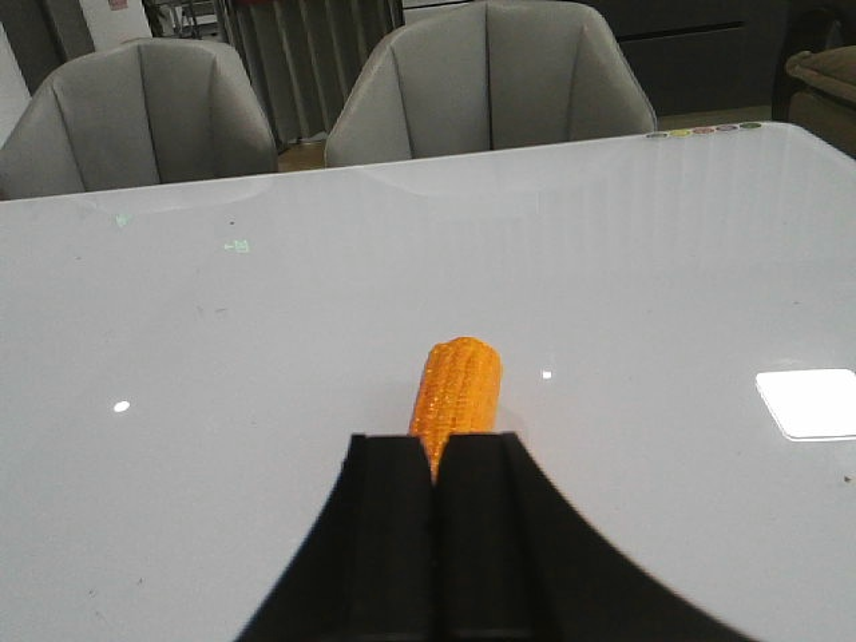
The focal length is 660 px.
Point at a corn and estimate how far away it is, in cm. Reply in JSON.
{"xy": [459, 391], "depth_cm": 35.4}
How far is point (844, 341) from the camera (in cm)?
41.5
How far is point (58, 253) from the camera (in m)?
0.737
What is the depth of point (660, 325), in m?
0.457
